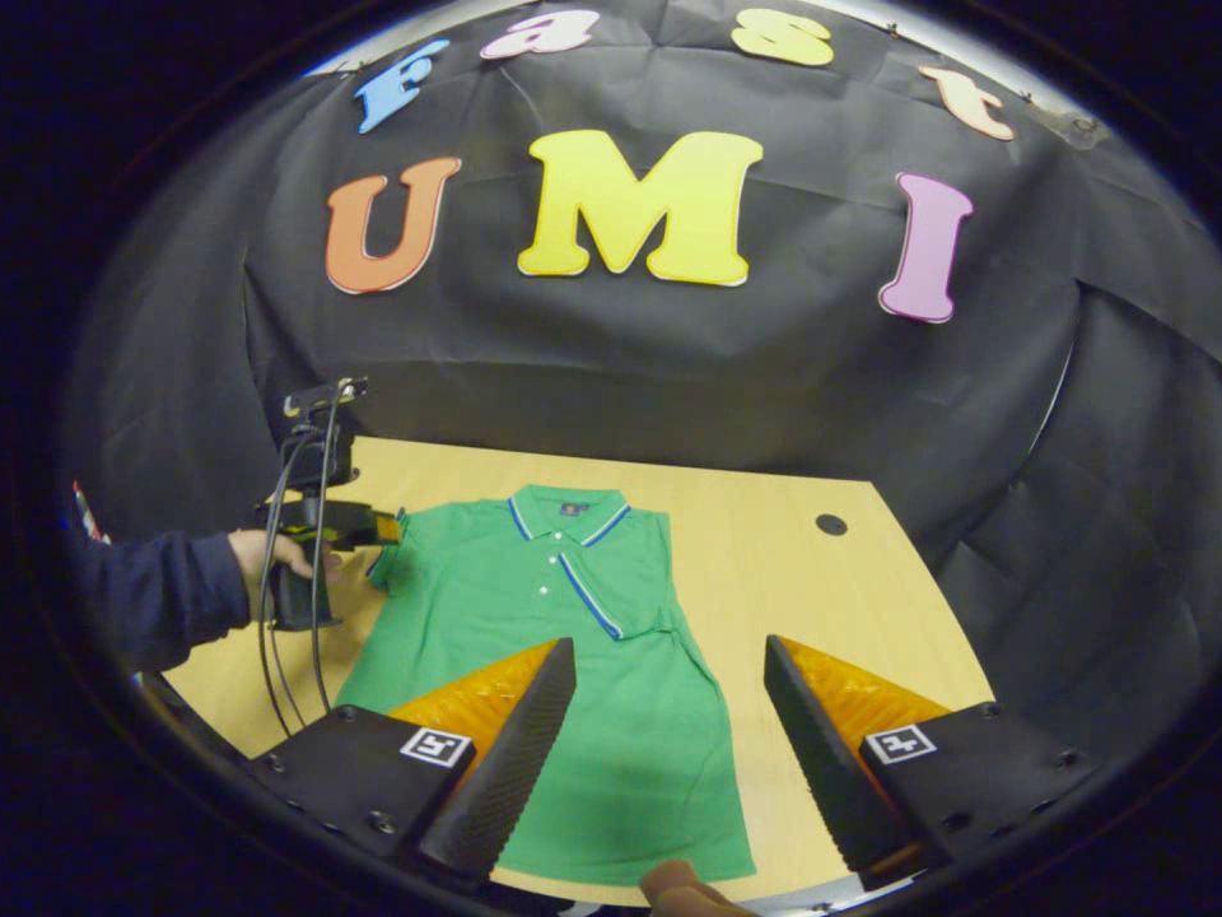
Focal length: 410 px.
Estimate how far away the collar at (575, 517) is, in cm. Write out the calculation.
Real size ≈ 16.1 cm
Edge pixels: (512, 513), (620, 520)
Apparent size = √((620 - 512)² + (520 - 513)²) = 108 px
Depth = focal length × real size / apparent size = 410 × 16.1 / 108 = 61.1 cm
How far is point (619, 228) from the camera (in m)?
0.520
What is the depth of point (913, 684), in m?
0.351
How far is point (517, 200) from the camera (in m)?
0.492
